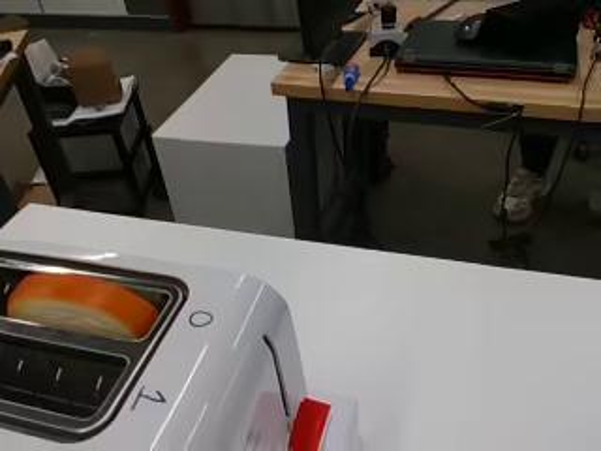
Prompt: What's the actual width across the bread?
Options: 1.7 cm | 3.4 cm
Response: 3.4 cm

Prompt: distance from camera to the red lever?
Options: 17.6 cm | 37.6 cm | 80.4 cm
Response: 37.6 cm

